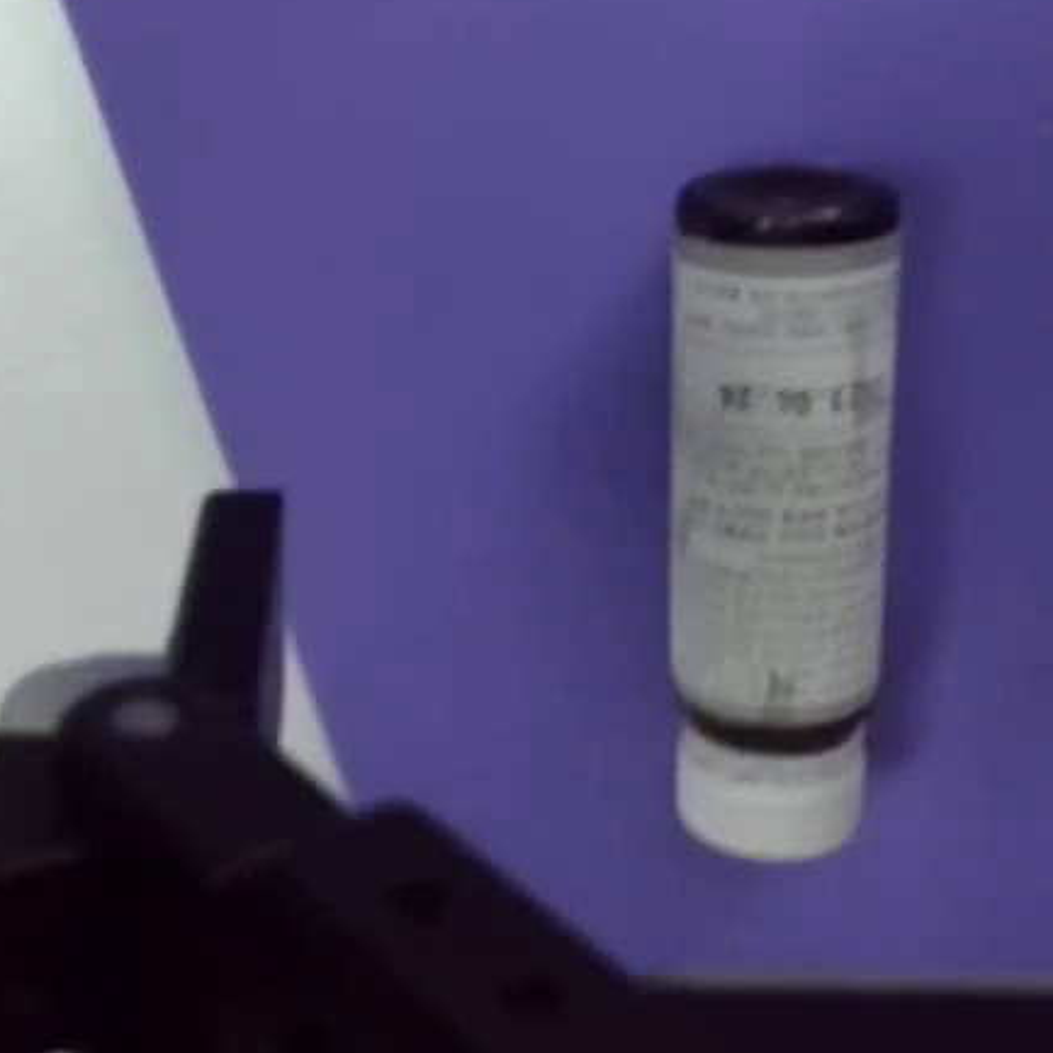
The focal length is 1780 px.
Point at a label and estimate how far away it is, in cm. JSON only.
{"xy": [779, 502], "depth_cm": 19.7}
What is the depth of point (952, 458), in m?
0.209
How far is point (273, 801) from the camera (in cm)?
10.7
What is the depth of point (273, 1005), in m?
0.095
